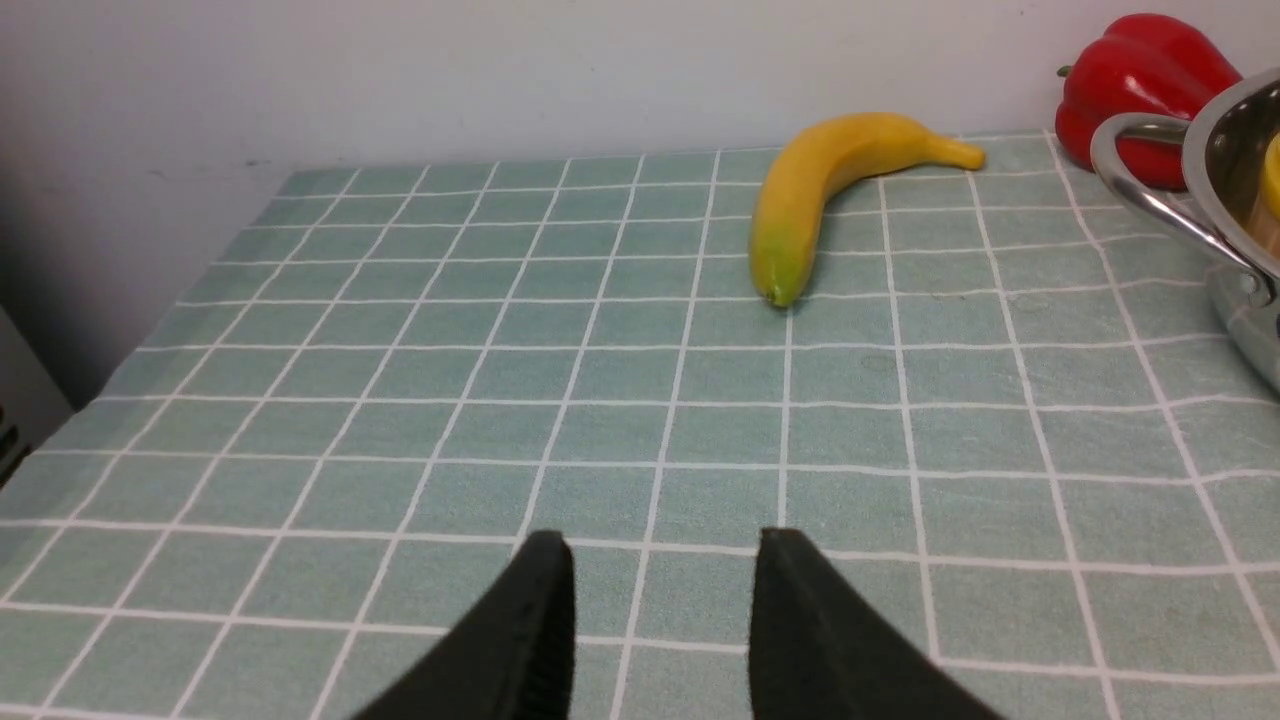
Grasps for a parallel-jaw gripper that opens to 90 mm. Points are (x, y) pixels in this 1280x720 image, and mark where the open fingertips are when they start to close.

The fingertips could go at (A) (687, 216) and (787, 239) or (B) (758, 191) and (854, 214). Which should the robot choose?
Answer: B

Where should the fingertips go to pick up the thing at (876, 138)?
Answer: [[741, 188], [866, 238]]

